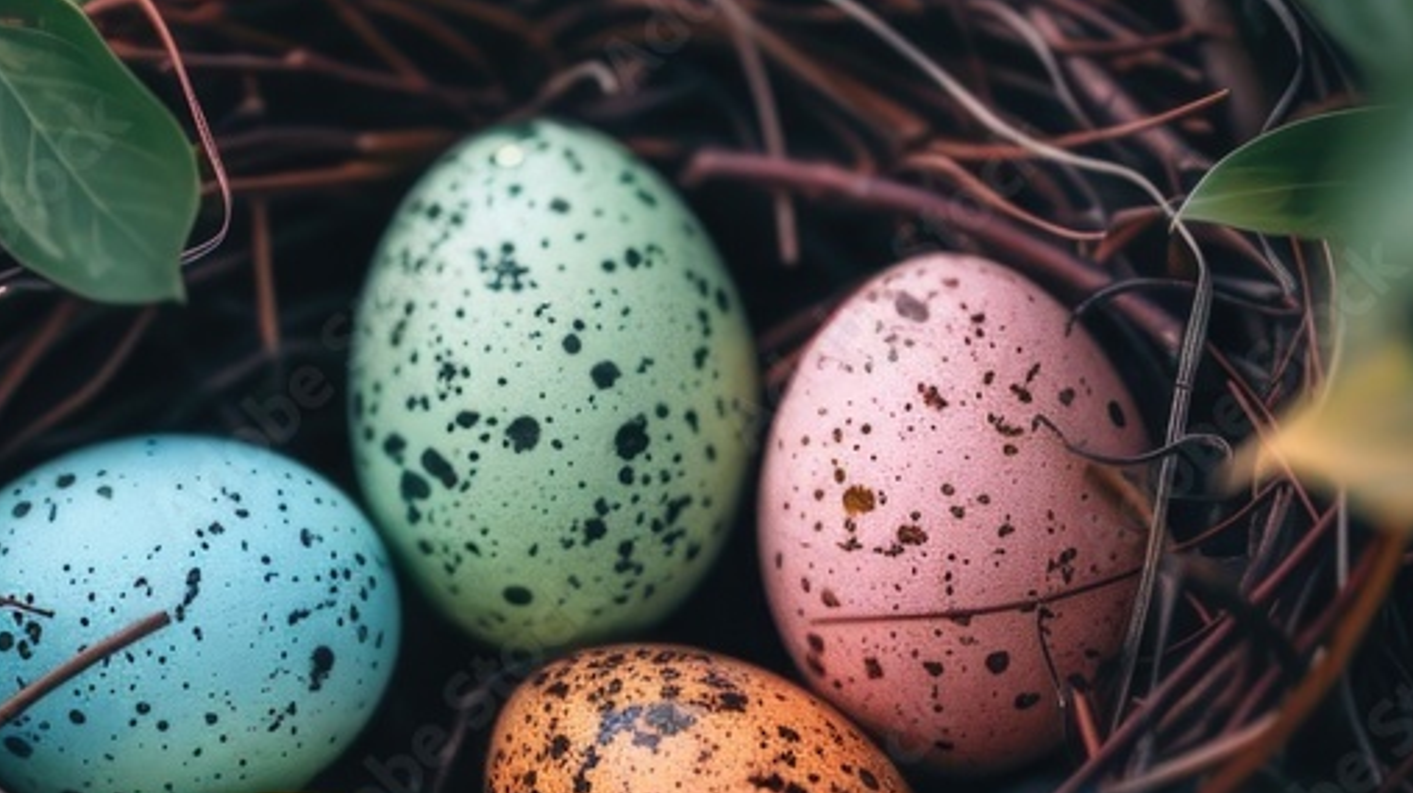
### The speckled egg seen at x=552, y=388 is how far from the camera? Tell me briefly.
Depth: 227 millimeters.

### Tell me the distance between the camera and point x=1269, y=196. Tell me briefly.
Roughly 197 millimeters from the viewpoint.

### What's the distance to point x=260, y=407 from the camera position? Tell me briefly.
About 245 millimeters from the camera.

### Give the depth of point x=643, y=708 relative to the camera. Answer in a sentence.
It's about 219 millimeters away.

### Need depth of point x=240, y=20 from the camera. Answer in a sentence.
The depth is 242 millimeters.

